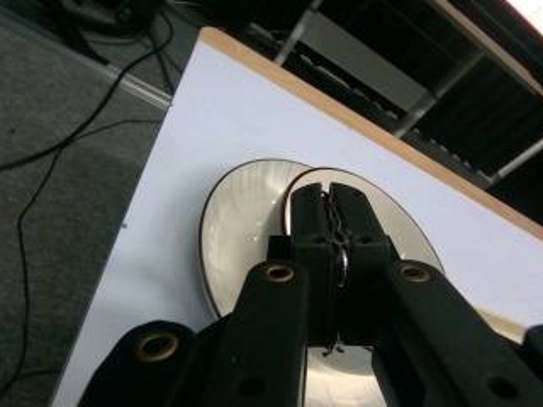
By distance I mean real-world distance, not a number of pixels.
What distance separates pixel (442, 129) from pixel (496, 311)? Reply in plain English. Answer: The estimated distance from pixel (496, 311) to pixel (442, 129) is 233 centimetres.
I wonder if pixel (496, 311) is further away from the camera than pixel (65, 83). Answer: no
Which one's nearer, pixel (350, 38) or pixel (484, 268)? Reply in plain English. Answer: Between pixel (350, 38) and pixel (484, 268), the one closer to the camera is pixel (484, 268).
